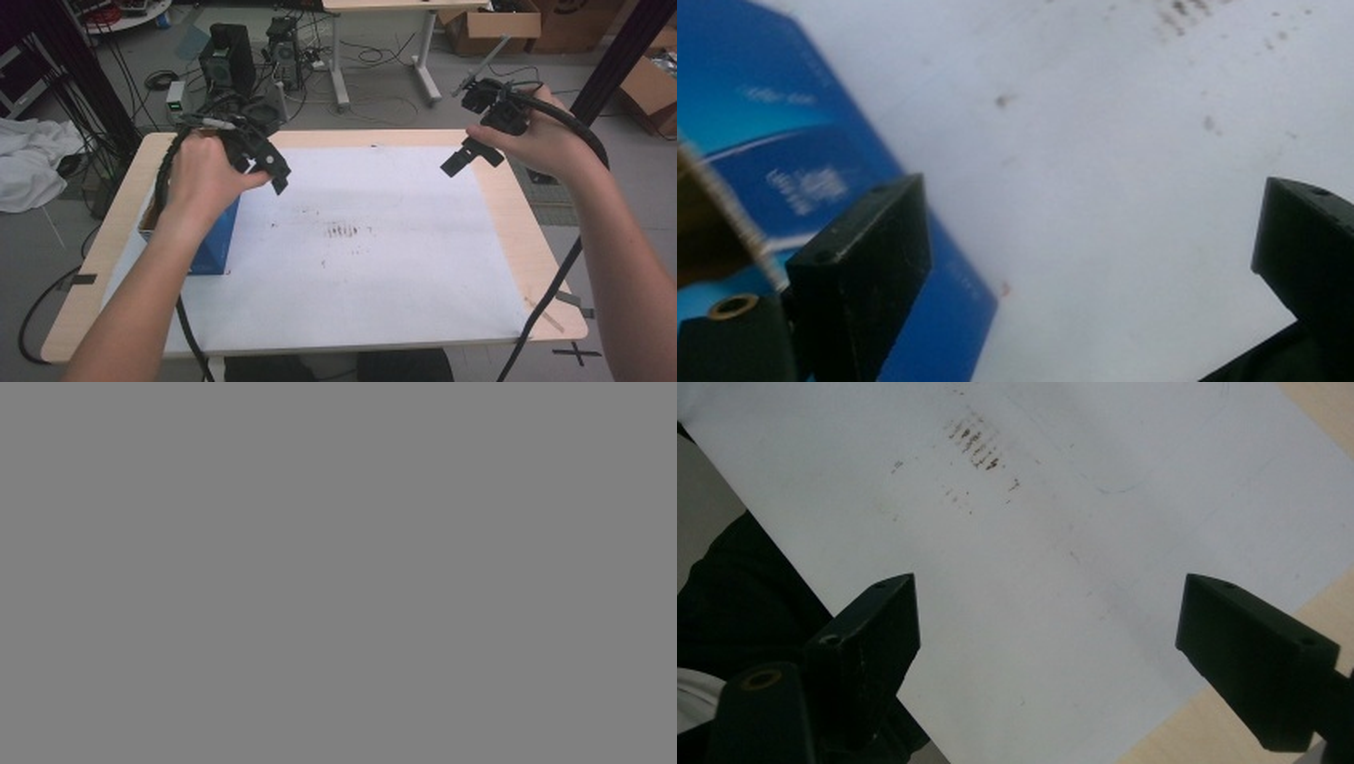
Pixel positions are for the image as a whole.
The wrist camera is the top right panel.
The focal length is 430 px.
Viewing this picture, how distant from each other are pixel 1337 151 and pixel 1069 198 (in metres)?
0.189

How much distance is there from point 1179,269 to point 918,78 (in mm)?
230

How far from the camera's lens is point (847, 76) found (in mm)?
307

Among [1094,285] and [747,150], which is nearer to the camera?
[747,150]

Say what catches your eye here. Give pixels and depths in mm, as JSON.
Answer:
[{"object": "blue cardboard box", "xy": [777, 134], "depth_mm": 204}, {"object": "large white paper sheet", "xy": [1105, 125], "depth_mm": 295}]

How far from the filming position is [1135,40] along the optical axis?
284mm

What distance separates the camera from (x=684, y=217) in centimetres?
23.6

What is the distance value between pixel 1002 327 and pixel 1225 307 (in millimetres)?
167

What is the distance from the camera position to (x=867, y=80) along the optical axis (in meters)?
0.306

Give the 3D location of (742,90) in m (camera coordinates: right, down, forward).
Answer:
(-0.120, -0.044, 0.199)

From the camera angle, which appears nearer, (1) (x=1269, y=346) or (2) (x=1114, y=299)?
(2) (x=1114, y=299)

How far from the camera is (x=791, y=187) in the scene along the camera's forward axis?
0.619 ft

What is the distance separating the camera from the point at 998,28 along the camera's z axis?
0.956ft

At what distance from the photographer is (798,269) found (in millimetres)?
70

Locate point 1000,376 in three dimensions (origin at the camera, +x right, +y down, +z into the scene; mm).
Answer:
(-11, 143, 335)

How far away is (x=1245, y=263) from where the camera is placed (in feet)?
0.991

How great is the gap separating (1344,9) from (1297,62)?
4.5 cm

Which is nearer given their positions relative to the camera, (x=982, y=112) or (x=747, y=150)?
(x=747, y=150)
